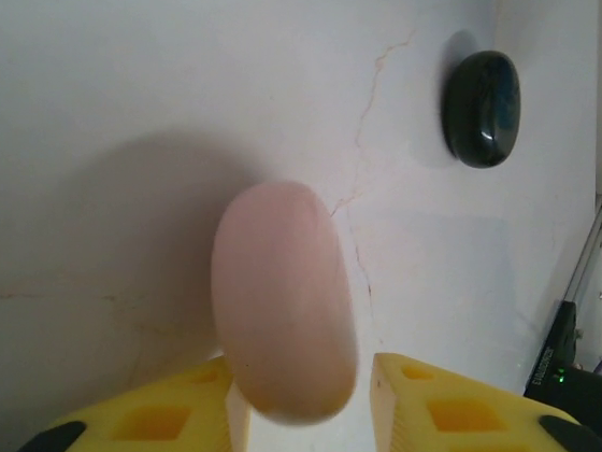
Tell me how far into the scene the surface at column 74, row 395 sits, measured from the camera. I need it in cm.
roughly 7.7 centimeters
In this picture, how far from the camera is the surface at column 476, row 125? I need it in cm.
roughly 16.7 centimeters
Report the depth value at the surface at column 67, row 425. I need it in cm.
roughly 6.2 centimeters
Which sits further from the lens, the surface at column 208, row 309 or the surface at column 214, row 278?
the surface at column 208, row 309
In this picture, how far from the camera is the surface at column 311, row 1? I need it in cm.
roughly 11.2 centimeters
